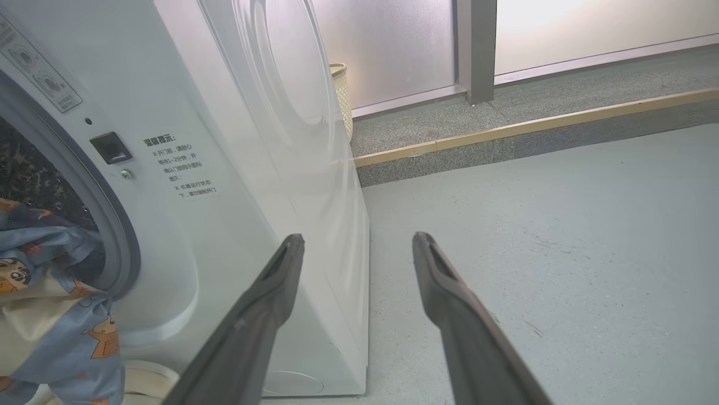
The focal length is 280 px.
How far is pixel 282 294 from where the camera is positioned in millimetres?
82

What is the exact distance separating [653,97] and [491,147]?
19.66 inches

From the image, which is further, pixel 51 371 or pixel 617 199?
pixel 617 199

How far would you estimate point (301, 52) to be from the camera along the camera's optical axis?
381 millimetres

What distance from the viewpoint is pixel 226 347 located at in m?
0.062

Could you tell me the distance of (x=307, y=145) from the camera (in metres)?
0.353

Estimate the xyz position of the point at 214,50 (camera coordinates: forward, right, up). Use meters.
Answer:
(0.184, -0.096, 0.102)

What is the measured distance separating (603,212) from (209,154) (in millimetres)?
839

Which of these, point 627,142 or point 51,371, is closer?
point 51,371

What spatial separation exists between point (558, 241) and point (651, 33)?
101.9cm

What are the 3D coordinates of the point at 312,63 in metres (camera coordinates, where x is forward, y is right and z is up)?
(0.429, -0.070, 0.215)

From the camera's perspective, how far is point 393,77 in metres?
1.071

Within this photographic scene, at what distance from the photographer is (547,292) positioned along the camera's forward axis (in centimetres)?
53.5

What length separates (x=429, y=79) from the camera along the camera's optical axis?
1.074 meters

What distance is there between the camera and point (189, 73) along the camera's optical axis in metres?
0.162

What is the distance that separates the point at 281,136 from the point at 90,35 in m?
0.150

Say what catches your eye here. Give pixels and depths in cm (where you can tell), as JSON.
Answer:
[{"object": "washing machine", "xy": [236, 169], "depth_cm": 19.7}, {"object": "frosted windows", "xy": [561, 28]}]
